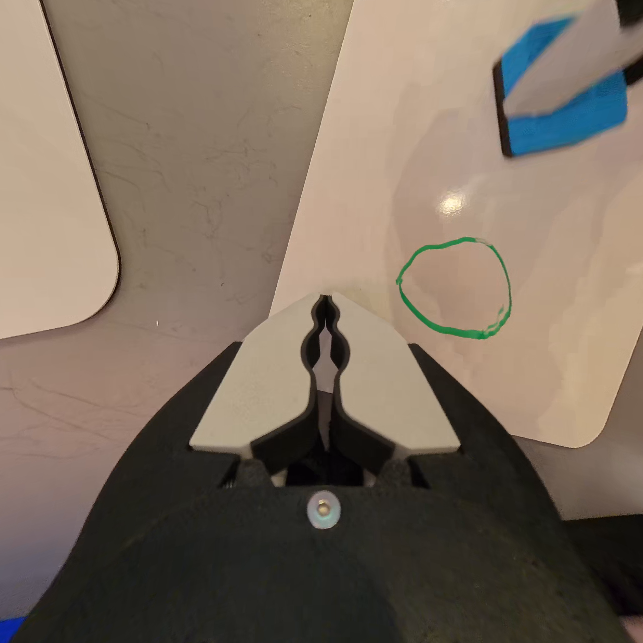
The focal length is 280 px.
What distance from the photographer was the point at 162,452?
0.063 m

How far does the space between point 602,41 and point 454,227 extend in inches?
3.00

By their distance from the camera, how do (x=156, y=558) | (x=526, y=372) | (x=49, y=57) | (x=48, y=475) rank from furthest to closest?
(x=526, y=372) > (x=48, y=475) > (x=49, y=57) > (x=156, y=558)

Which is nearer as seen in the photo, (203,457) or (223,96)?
(203,457)

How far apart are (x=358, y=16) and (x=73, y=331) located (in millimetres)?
203

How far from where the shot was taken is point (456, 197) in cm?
14.9

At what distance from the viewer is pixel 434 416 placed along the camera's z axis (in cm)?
7.0

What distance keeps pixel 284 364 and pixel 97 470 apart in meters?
0.134

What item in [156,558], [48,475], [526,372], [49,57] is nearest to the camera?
[156,558]

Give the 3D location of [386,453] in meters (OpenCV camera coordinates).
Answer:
(0.015, 0.031, 0.064)

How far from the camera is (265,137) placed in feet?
0.438

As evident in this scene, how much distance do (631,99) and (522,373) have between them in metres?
0.167

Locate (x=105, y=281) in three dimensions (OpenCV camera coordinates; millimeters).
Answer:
(-101, -19, 130)

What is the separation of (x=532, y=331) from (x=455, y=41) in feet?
0.531

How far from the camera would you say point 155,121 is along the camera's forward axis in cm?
12.7

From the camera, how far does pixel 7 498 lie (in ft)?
0.455

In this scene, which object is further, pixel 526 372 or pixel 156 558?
pixel 526 372

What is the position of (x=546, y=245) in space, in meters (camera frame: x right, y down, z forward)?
(0.132, -0.044, 0.159)

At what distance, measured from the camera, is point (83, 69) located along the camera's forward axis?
4.75 inches

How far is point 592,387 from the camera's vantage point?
176 mm

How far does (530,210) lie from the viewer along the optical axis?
15.5 centimetres

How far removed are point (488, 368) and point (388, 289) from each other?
0.261 ft

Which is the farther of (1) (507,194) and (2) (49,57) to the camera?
(1) (507,194)
